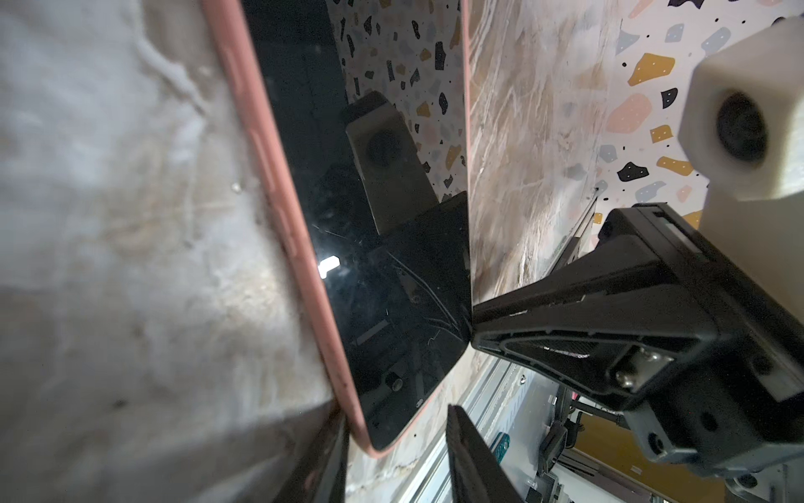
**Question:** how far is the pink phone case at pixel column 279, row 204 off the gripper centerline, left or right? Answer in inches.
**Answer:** That's 0.9 inches to the left.

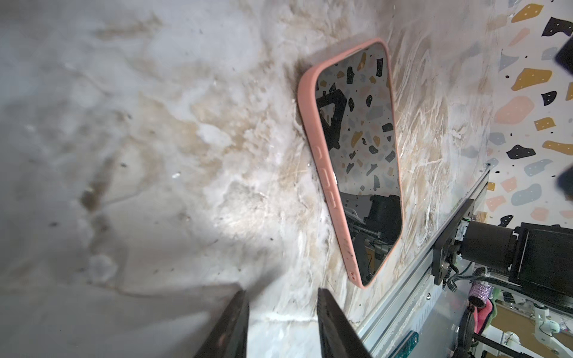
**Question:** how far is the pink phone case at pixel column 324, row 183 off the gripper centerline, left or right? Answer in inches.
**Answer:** That's 1.0 inches to the right.

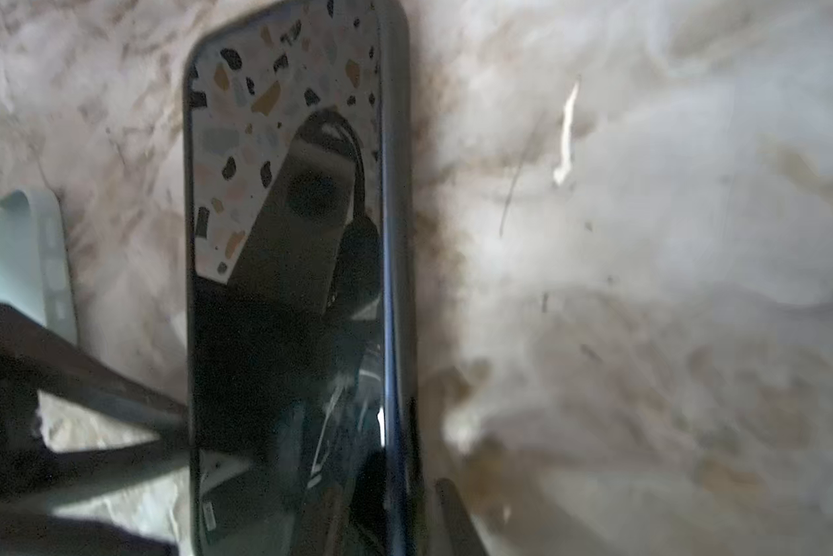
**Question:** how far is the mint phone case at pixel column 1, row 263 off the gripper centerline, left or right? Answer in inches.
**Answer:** That's 7.2 inches to the left.

